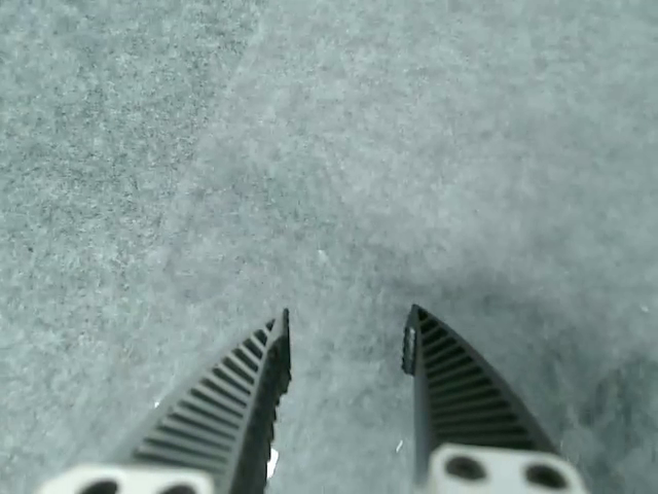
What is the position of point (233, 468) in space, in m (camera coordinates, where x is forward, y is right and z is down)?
(0.078, -0.016, 0.037)

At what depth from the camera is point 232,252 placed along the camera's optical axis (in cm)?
20.6

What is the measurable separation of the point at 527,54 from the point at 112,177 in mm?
202

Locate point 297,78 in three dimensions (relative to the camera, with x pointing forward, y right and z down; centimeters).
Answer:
(22.2, -1.4, -8.1)

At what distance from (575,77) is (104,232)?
0.23m

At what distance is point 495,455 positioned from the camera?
75mm

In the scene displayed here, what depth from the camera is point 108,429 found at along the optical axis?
0.19 metres

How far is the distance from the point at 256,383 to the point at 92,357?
0.440ft

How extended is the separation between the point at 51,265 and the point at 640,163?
26.4cm

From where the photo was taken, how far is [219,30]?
232 millimetres

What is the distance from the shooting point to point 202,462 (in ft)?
0.26

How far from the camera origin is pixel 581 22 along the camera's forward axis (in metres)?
0.22

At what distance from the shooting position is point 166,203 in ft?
0.70

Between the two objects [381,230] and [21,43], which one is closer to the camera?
[381,230]

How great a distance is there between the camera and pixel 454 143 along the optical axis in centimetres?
20.9

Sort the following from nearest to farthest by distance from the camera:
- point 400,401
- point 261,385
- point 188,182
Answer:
point 261,385
point 400,401
point 188,182

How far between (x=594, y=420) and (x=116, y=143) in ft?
0.79

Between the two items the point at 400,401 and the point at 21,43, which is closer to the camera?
the point at 400,401

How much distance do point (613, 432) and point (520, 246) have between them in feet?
0.26

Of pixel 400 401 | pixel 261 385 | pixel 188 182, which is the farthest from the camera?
pixel 188 182

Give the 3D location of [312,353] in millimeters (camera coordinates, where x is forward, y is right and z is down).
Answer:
(194, -6, 44)

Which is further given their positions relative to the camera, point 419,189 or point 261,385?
point 419,189

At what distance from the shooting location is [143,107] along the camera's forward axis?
0.739 ft
